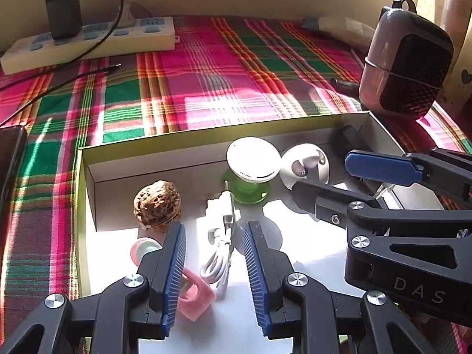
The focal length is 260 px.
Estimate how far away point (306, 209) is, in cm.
14.5
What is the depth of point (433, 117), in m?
0.307
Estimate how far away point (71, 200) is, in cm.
16.4
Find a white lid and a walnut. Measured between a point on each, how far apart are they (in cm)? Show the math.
White lid: at (253, 158), depth: about 16.2 cm
Walnut: at (157, 202), depth: about 14.0 cm
Offset in the image plane: about 6.0 cm
Depth offset = 16.2 - 14.0 = 2.2 cm
Distance = sqrt(offset in the image plane^2 + depth offset^2) = sqrt(6.0^2 + 2.2^2) = 6.4 cm
